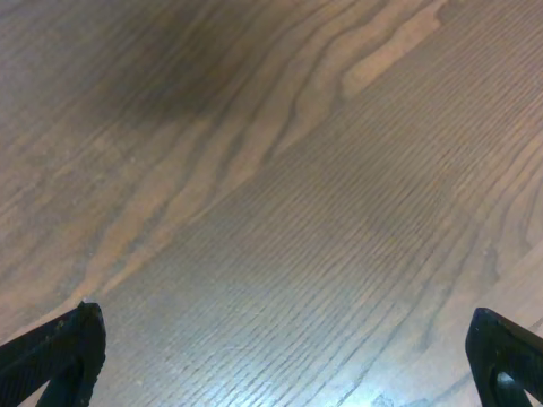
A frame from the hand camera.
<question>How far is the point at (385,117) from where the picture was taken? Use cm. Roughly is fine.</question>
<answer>Roughly 28 centimetres from the viewpoint.</answer>
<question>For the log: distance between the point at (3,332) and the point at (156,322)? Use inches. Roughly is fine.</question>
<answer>I get 4 inches.</answer>
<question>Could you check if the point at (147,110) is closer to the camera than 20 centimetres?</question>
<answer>nope</answer>
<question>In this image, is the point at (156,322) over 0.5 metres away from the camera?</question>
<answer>nope</answer>
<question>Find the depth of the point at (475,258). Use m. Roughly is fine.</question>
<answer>It's about 0.27 metres away.</answer>
